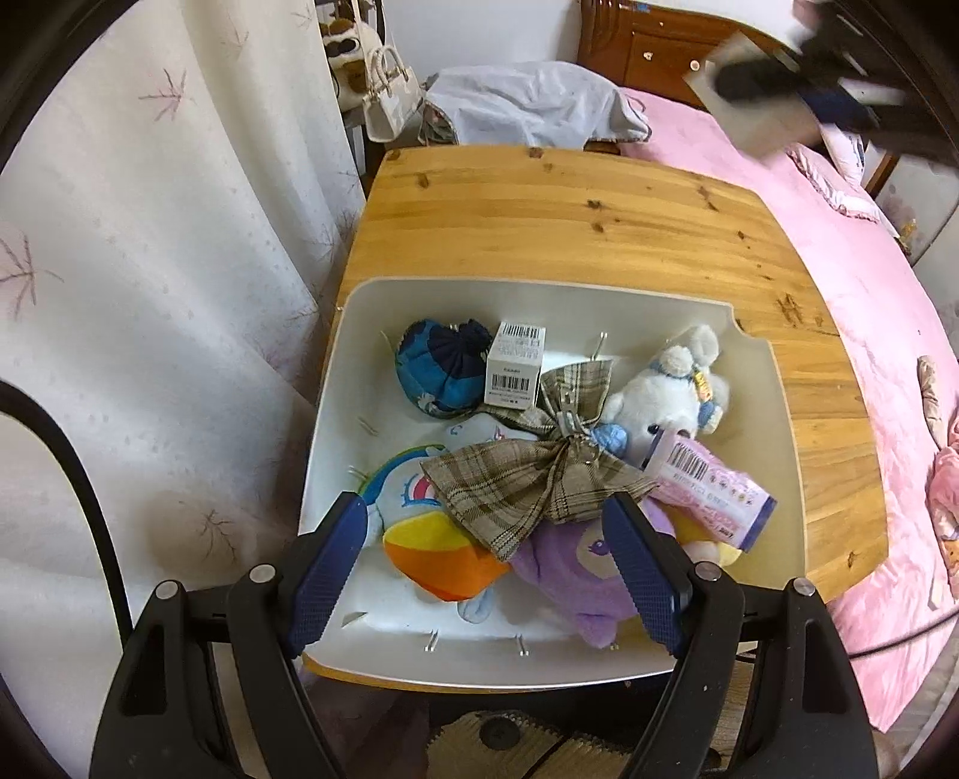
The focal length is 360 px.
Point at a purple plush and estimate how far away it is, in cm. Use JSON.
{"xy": [575, 576], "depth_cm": 17.7}
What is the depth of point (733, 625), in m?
0.050
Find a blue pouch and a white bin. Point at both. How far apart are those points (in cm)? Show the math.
Blue pouch: pixel (437, 365), depth ≈ 26.6 cm
White bin: pixel (335, 395), depth ≈ 22.6 cm
Difference in the image plane ≈ 6.7 cm
Depth difference = 26.6 - 22.6 = 4.0 cm
Straight-line distance = √(difference in the image plane² + depth difference²) = √(6.7² + 4.0²) = 7.8 cm
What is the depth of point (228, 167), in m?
0.253
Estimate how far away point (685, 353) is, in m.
0.235
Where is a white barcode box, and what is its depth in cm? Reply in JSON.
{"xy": [516, 360], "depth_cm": 23.6}
